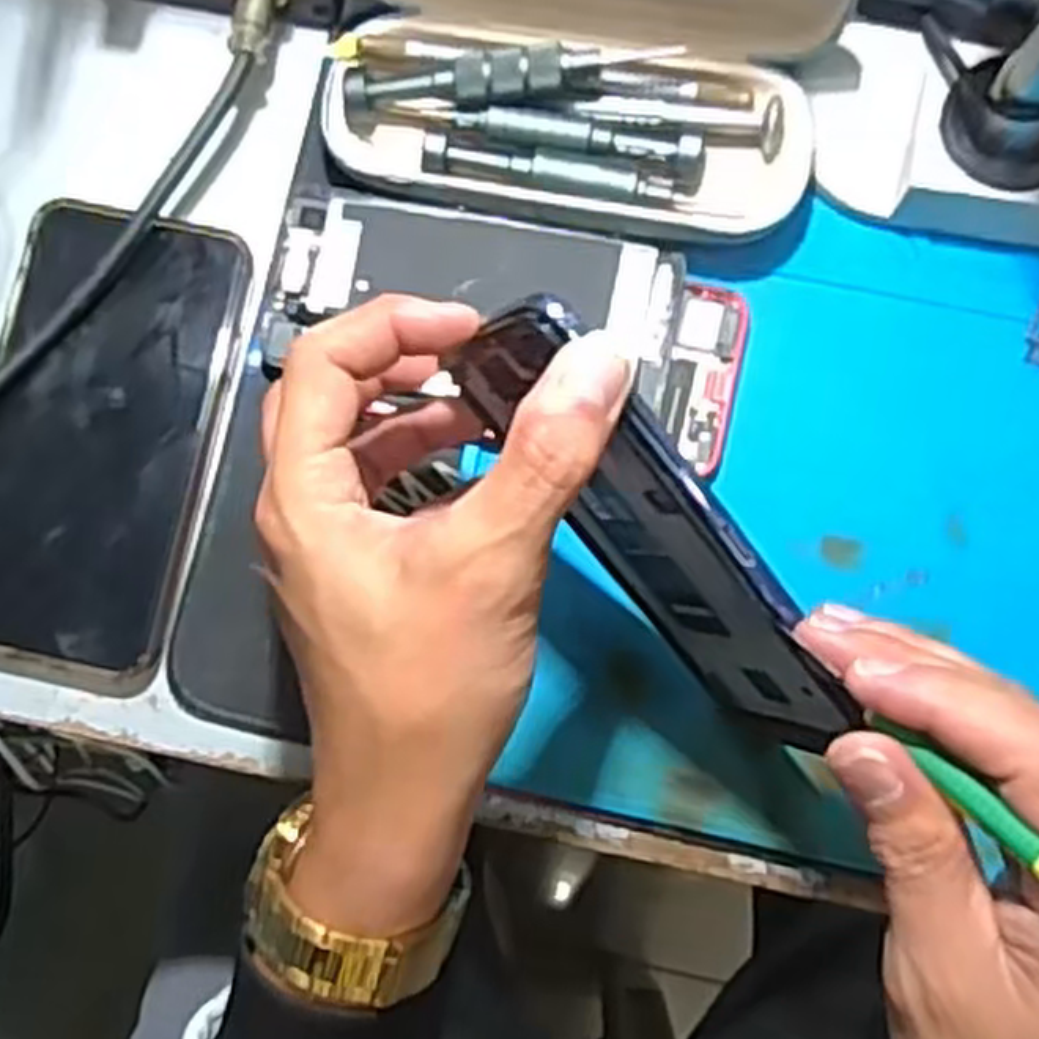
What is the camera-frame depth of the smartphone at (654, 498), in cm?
33.2
